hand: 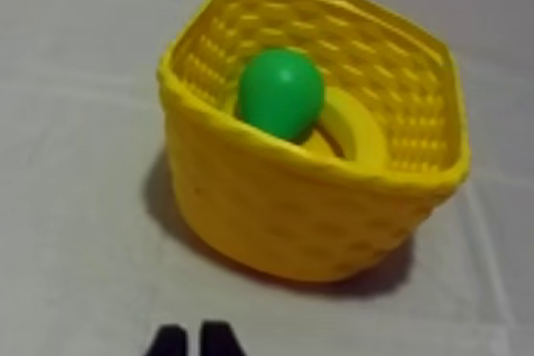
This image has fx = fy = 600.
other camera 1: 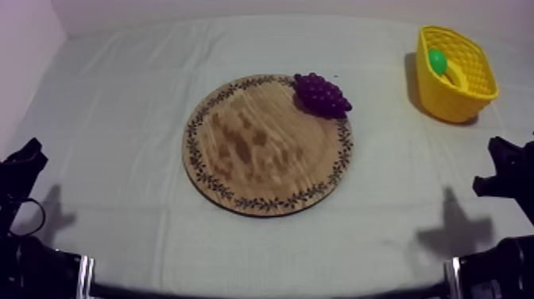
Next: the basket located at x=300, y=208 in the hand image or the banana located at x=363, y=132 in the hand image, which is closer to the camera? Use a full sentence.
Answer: Of the basket located at x=300, y=208 in the hand image and the banana located at x=363, y=132 in the hand image, nearest the camera position is the basket.
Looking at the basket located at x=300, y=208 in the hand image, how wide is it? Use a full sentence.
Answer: The physical width of the basket located at x=300, y=208 in the hand image comes out to 16.3 centimeters.
